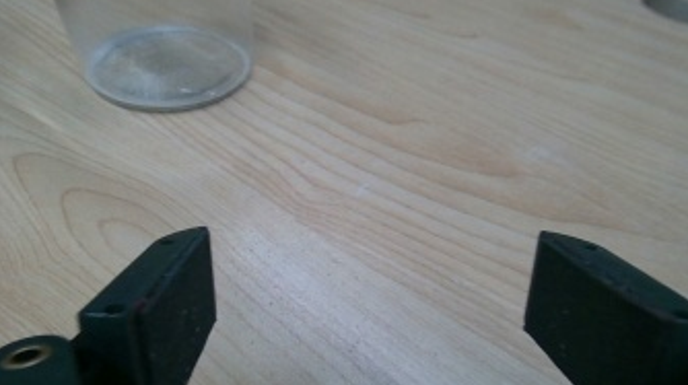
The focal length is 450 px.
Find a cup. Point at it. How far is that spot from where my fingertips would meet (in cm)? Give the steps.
Where the fingertips would meet: at (368, 266), depth ≈ 11.2 cm
Cup: at (161, 44), depth ≈ 16.8 cm
Forward = object depth − fingertip depth = 16.8 − 11.2 = 5.6 cm
Right of the fingertips ≈ -7.3 cm
Down from the fingertips ≈ -8.1 cm
Distance = √(forward² + right² + down²) = √(5.6² + (-7.3)² + (-8.1)²) = 12.3 cm
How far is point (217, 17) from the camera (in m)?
0.170
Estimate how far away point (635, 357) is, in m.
0.068
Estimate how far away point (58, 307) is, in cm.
13.2
